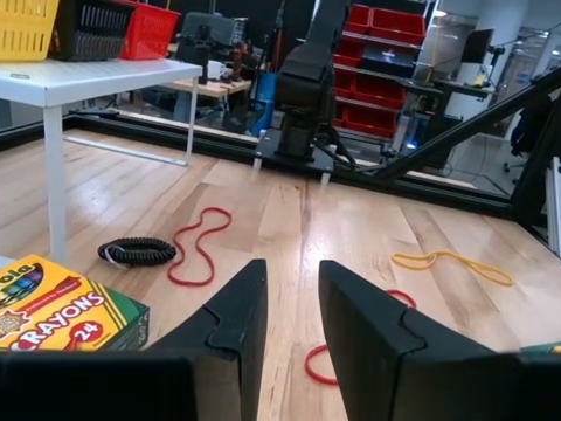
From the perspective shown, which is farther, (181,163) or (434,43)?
(434,43)

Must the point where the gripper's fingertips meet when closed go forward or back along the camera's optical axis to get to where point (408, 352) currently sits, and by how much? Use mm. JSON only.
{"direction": "back", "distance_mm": 51}

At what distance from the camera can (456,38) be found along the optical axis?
381.6 centimetres

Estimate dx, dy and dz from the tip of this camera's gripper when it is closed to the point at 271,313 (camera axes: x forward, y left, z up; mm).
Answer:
(170, 11, -57)

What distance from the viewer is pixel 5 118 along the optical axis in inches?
91.91

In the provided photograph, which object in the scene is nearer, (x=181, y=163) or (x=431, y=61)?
(x=181, y=163)

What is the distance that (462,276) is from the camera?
397 millimetres

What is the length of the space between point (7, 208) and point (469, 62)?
12.871 ft

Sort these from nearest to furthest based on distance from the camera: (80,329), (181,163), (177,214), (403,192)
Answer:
1. (80,329)
2. (177,214)
3. (181,163)
4. (403,192)

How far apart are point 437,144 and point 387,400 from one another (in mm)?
568

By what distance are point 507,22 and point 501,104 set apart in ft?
13.87

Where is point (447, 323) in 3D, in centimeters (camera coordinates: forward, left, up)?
(31.5, -13.6, -9.2)

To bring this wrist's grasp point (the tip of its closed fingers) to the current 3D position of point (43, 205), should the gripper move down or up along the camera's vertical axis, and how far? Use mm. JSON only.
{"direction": "up", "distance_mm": 25}

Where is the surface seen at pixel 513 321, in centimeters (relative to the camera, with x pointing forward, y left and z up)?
(34.0, -20.4, -9.7)

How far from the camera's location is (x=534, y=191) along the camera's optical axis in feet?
1.91

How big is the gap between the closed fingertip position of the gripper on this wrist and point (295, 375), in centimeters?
14.6

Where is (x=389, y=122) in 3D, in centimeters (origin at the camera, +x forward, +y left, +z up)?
(396.1, -111.7, 90.7)

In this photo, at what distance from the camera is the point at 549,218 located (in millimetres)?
539

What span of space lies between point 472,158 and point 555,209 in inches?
145.97

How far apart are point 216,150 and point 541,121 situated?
494 mm

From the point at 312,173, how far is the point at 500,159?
3.94 metres

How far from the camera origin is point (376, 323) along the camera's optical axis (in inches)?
2.71

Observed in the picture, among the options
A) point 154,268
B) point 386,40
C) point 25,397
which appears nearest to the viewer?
point 25,397

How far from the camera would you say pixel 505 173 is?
384.6cm

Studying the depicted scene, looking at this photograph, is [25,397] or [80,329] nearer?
[25,397]

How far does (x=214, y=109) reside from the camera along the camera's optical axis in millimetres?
2480

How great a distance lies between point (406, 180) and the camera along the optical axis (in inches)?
24.37
